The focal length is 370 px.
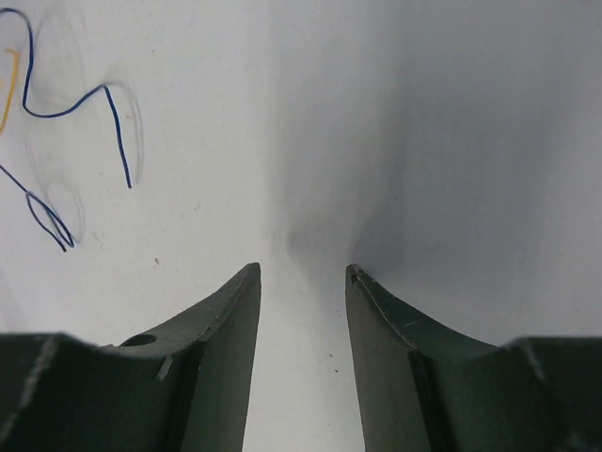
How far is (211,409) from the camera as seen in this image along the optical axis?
7.3 cm

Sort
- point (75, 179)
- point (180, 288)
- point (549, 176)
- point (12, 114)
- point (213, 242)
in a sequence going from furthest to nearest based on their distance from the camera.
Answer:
1. point (12, 114)
2. point (75, 179)
3. point (180, 288)
4. point (213, 242)
5. point (549, 176)

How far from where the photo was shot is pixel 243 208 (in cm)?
17.5

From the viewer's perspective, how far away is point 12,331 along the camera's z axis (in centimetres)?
46.0

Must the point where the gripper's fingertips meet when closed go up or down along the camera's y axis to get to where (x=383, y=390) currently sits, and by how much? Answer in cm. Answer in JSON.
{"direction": "down", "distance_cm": 1.7}

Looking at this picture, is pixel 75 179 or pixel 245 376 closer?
pixel 245 376

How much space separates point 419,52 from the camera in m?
0.11

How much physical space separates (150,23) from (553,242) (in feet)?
0.62

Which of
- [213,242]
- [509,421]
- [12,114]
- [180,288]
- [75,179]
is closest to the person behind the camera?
[509,421]

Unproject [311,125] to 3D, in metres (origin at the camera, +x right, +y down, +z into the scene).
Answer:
(0.003, -0.040, 0.142)

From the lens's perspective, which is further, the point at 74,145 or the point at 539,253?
the point at 74,145

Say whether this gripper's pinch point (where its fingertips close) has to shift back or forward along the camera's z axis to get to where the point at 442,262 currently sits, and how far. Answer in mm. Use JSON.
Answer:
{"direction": "back", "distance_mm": 20}

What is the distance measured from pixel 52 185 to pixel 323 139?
0.799ft

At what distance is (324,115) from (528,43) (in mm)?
66

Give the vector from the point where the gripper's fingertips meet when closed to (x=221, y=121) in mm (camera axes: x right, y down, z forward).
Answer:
(-37, -65, 17)

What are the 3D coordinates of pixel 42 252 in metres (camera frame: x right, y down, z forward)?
(-0.238, 0.022, 0.329)

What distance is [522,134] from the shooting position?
10.5cm

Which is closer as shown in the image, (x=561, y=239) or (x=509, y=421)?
(x=509, y=421)

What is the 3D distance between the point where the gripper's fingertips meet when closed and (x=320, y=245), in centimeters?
1.4

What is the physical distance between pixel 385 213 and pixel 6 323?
54.4 cm

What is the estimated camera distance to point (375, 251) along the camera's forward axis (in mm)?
143

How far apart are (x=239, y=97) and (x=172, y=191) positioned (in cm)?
7.2

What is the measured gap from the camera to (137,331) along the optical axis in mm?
274

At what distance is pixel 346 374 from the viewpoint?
17.1 cm

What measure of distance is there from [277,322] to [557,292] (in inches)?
4.75

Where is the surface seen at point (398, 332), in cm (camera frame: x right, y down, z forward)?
(2.0, 2.2, 7.9)

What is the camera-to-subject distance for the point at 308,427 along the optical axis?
198 millimetres
